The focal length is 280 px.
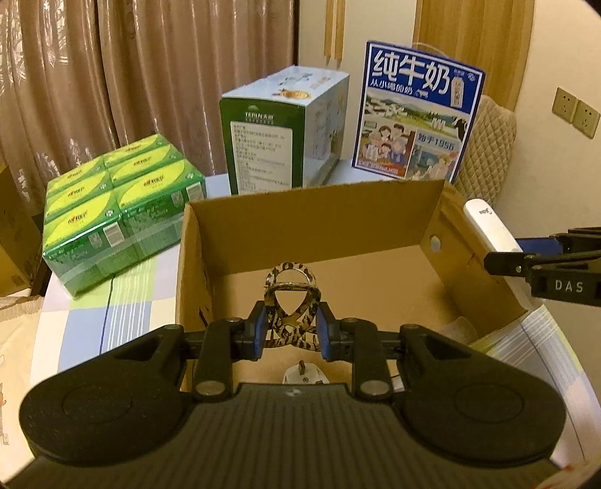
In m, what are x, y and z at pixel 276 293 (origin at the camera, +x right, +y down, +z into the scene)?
(-0.009, 0.029, 0.151)

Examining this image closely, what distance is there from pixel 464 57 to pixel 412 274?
1.856ft

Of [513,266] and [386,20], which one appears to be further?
[386,20]

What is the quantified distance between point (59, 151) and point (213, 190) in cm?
121.2

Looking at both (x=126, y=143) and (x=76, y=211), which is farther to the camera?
(x=126, y=143)

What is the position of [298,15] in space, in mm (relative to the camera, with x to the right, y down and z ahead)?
(23, -985, 947)

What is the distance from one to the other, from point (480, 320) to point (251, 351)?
0.325 metres

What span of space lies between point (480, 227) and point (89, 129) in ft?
4.966

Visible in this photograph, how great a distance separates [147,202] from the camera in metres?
0.340

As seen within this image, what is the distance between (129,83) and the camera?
3.056ft

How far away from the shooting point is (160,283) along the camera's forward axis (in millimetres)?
362

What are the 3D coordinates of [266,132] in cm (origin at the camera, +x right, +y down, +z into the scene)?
(-3.5, -14.1, 35.0)

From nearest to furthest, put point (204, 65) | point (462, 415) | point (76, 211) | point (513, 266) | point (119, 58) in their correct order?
point (462, 415)
point (513, 266)
point (76, 211)
point (119, 58)
point (204, 65)

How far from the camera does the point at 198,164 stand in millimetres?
1350

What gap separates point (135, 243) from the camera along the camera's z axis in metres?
0.355

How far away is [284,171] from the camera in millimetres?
381

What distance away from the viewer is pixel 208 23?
90.1cm

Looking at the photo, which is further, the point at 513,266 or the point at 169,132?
the point at 169,132

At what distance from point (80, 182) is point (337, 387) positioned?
0.506m

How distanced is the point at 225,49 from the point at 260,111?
0.969 m

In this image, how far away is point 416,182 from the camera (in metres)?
0.329

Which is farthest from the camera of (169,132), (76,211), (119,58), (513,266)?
(169,132)

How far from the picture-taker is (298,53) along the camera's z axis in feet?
3.522
